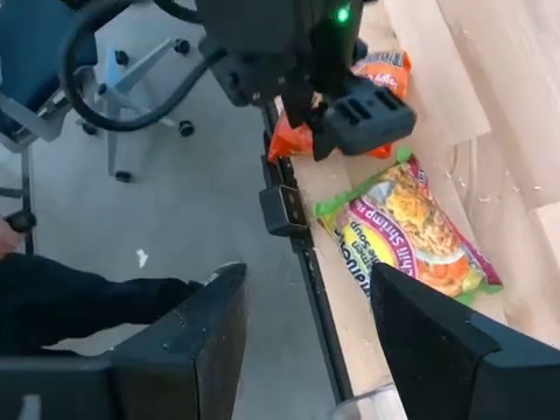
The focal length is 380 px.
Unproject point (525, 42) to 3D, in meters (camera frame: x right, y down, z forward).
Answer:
(0.223, -0.152, 0.342)

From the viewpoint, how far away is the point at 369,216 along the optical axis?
1.143ft

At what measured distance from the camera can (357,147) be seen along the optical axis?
239 millimetres

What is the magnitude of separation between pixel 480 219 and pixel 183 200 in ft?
4.592

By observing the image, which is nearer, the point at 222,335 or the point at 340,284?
the point at 222,335

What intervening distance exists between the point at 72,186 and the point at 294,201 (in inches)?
74.57

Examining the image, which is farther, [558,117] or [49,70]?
[49,70]

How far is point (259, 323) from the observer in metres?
1.378

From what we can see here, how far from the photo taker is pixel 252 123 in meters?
1.514

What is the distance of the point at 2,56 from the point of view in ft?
4.387

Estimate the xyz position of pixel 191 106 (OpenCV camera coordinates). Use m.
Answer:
(-0.387, -0.453, 1.662)

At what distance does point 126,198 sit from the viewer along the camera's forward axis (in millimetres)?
1757

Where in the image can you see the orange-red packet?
(376, 76)

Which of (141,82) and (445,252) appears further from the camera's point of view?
(141,82)

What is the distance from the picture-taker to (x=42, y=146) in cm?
211.5

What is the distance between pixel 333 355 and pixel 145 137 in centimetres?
161.6

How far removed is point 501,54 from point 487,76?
2.3cm

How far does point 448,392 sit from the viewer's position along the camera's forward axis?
6.8cm
